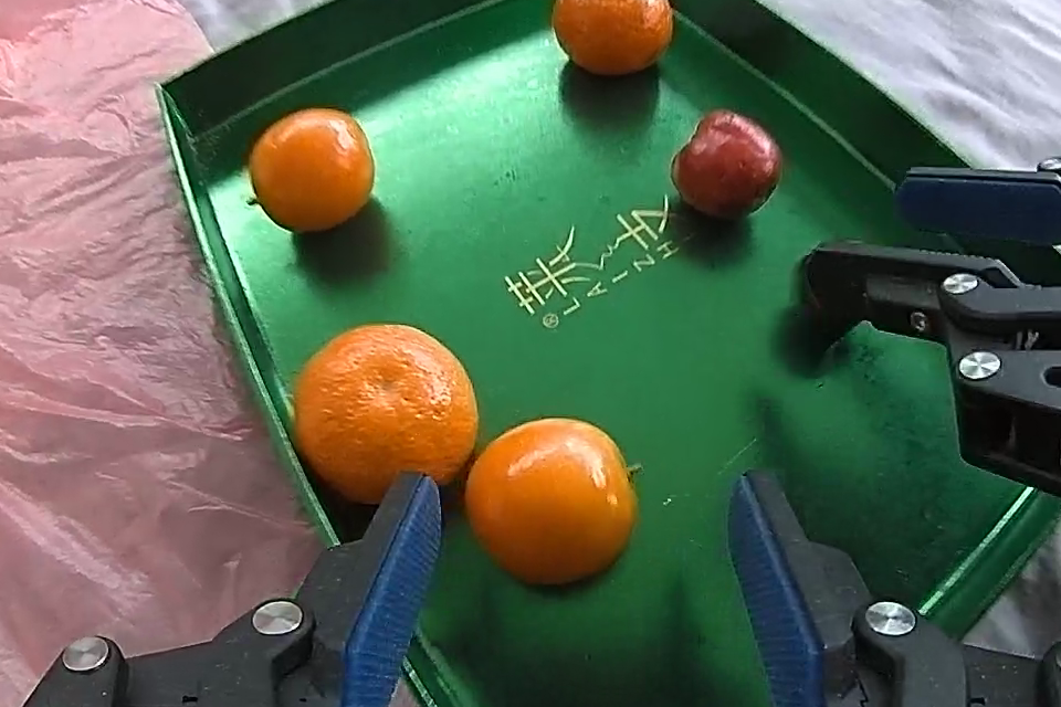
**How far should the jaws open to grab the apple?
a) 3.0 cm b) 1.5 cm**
a)

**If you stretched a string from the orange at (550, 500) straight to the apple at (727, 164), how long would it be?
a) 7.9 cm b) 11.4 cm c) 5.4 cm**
b)

